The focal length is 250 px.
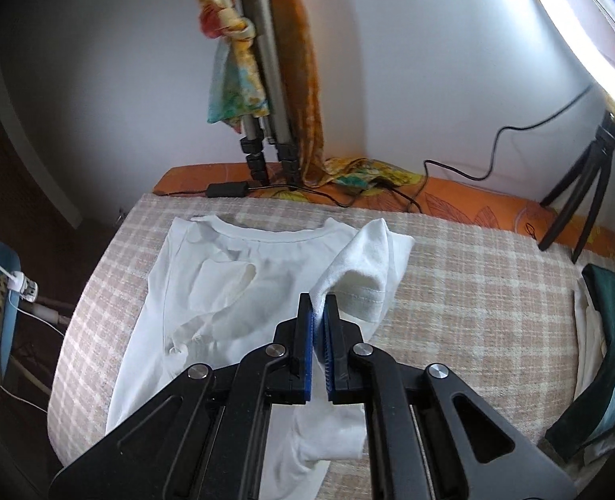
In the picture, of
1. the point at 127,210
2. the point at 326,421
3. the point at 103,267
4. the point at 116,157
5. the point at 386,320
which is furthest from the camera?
the point at 127,210

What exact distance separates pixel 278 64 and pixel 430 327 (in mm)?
292

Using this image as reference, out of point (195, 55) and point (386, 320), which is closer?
point (386, 320)

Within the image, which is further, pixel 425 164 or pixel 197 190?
pixel 197 190

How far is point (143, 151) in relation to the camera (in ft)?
1.406

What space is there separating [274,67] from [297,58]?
25 mm

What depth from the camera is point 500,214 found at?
253 millimetres

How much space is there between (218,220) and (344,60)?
24.7 centimetres

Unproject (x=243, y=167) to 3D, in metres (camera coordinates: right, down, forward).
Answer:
(-0.106, -0.136, 0.383)

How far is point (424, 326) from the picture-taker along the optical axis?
0.198m

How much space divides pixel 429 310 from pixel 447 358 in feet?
0.165

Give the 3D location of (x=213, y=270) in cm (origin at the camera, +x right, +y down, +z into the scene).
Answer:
(-10.7, 2.4, 26.8)

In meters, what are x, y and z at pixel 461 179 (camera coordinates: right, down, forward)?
(0.215, -0.096, 0.286)

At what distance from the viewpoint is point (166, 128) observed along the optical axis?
35.9 centimetres

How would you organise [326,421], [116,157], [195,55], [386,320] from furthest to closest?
[116,157] > [195,55] > [386,320] > [326,421]

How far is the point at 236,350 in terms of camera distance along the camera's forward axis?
0.695 ft

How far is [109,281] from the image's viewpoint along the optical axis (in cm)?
29.2

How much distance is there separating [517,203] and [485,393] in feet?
0.888

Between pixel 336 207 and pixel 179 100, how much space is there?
0.302 metres

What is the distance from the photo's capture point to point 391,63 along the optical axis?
0.196 metres

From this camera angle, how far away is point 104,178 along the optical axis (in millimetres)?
582

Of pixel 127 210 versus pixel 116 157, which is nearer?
pixel 116 157

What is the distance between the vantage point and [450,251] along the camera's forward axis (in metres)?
0.236
